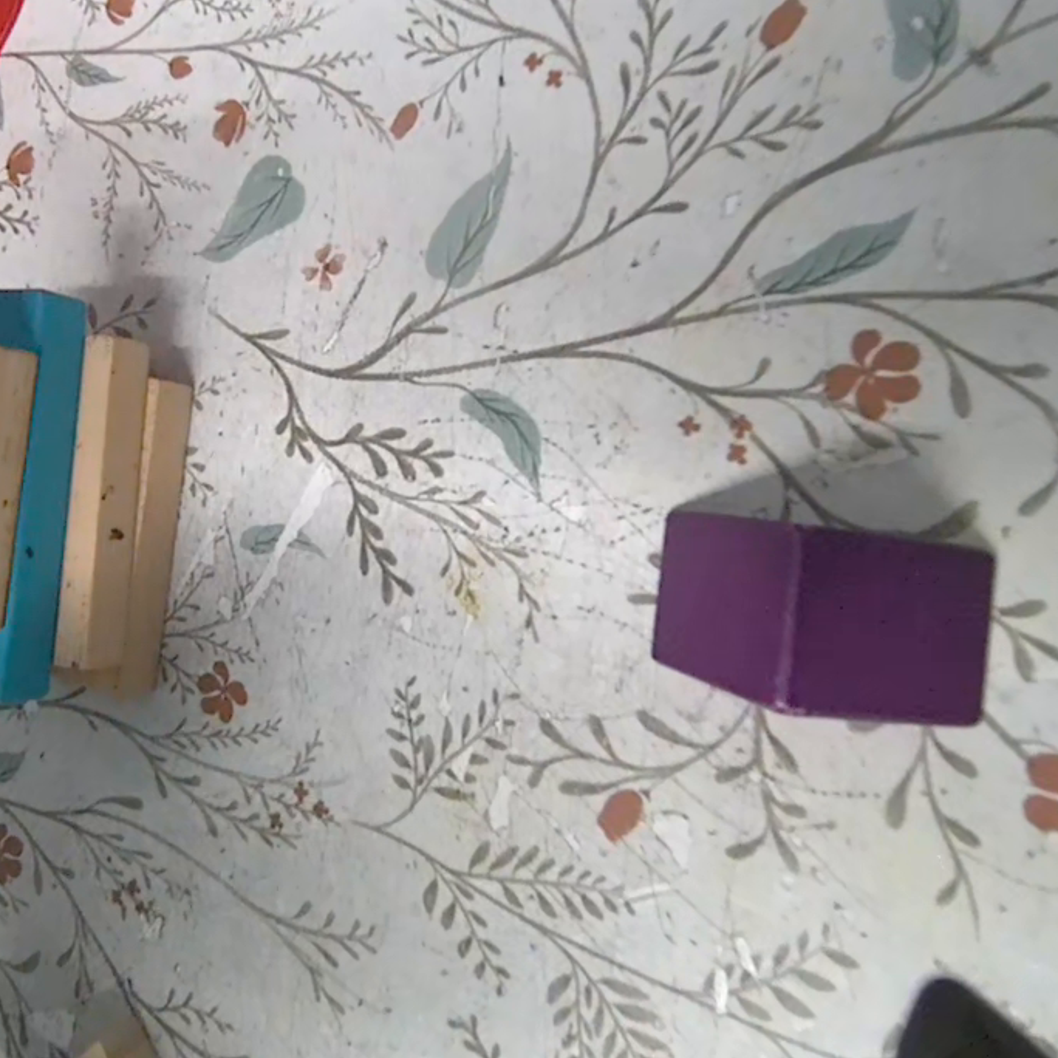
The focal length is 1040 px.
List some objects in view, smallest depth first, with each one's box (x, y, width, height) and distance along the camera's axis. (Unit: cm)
- purple block: [653, 510, 342, 215], 17.1 cm
- wooden block: [56, 334, 92, 339], 24.9 cm
- wooden block: [107, 379, 86, 317], 26.4 cm

